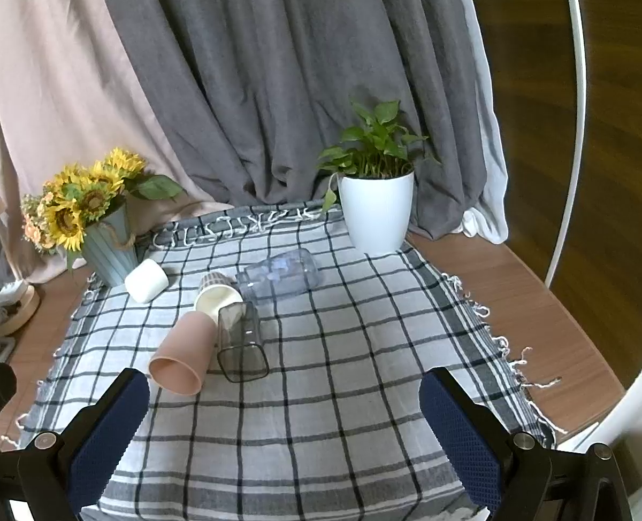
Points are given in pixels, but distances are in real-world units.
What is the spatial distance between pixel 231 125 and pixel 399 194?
358mm

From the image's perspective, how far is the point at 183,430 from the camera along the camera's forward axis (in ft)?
1.092

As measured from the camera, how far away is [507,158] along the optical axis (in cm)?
54.3

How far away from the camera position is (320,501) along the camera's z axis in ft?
0.853

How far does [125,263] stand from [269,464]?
52.3 centimetres

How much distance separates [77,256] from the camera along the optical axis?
0.468m

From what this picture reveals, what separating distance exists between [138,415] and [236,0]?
684 millimetres

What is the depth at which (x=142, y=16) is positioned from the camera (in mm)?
435

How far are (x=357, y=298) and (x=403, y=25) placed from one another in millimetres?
485

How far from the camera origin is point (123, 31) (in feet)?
1.575

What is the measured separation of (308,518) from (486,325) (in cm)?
34.3

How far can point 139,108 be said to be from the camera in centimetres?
59.7

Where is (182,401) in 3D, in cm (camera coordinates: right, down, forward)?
(-17.6, 18.2, 37.1)

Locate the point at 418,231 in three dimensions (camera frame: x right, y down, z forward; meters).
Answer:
(0.205, -0.062, 0.670)

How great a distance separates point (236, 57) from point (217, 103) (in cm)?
10.6

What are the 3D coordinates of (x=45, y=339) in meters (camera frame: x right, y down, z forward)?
(-0.555, 0.156, 0.483)

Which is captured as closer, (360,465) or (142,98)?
(360,465)

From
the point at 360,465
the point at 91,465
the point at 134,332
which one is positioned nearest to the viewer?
the point at 91,465

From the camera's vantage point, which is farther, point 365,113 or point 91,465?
point 365,113

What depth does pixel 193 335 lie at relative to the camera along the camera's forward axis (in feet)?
1.298

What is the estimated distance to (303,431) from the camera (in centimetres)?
33.2

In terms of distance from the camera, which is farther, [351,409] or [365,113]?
[365,113]

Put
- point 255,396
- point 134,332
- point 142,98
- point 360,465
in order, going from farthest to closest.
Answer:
point 142,98 > point 134,332 > point 255,396 > point 360,465
